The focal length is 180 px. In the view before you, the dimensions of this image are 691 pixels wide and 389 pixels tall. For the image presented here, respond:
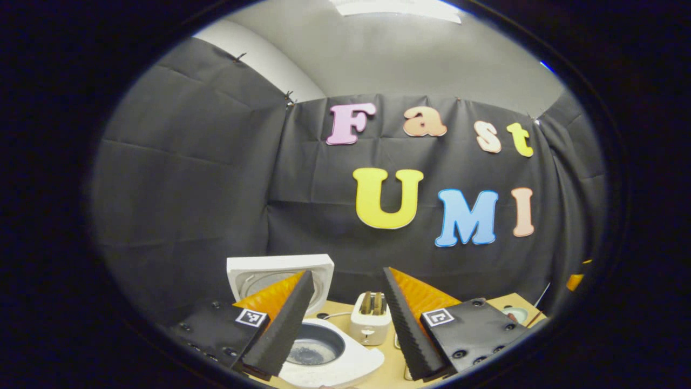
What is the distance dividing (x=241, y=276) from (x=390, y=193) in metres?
0.797

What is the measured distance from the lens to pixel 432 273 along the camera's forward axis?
76.6 centimetres

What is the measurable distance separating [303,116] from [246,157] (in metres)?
0.562

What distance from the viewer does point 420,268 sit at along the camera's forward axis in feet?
2.595

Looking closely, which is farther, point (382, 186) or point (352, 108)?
point (352, 108)

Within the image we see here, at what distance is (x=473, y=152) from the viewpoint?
0.782 metres

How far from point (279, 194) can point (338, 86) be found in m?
2.407

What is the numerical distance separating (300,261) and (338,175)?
0.681 metres

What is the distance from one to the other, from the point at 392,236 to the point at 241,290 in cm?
75.1

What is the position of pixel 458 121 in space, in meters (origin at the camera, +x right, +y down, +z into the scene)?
(0.715, -0.544, 0.827)

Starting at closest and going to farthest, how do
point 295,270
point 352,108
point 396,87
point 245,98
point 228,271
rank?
point 228,271
point 295,270
point 245,98
point 352,108
point 396,87

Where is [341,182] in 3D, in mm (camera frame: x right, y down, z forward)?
(-21, -94, 963)

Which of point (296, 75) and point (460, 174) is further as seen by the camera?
point (296, 75)

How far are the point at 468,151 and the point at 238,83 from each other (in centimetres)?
148.8

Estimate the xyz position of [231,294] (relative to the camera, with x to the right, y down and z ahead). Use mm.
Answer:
(-634, 610, 651)

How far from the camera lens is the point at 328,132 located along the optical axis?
1052 mm

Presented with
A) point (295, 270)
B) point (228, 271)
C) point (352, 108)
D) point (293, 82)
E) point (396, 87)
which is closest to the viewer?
point (228, 271)

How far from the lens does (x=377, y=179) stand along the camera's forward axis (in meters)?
0.915

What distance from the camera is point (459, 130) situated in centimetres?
82.1

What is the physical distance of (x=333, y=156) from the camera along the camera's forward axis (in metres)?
1.006

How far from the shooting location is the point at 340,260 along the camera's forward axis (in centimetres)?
90.0

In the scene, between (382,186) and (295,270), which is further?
(382,186)

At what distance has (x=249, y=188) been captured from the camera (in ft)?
2.894
